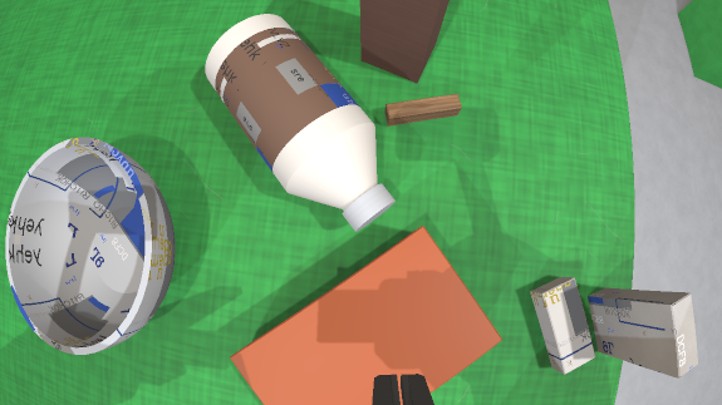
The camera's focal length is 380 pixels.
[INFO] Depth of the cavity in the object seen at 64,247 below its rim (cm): 7
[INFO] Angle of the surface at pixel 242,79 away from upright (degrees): 63
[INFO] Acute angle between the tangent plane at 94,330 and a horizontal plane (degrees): 70
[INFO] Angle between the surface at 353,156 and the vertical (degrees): 49
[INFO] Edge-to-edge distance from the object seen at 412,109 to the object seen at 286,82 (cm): 2
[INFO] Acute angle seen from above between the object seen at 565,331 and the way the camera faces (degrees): 16
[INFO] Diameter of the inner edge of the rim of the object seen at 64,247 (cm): 13
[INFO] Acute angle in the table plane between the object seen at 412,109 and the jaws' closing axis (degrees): 10
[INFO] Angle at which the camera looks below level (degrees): 81
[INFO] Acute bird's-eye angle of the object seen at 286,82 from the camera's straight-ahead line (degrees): 34
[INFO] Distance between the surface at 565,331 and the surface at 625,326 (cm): 4
